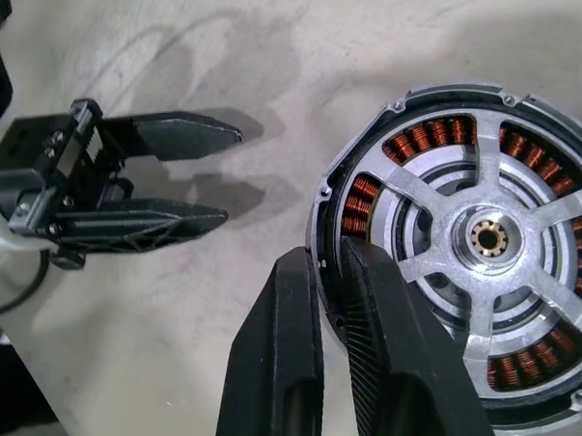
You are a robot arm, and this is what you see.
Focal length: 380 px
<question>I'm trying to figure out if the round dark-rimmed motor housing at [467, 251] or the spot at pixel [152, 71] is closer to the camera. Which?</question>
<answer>round dark-rimmed motor housing at [467, 251]</answer>
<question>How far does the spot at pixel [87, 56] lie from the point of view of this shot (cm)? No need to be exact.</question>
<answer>34</answer>
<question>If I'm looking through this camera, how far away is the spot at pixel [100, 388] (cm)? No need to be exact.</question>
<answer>22</answer>
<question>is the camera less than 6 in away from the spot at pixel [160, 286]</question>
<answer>No.</answer>
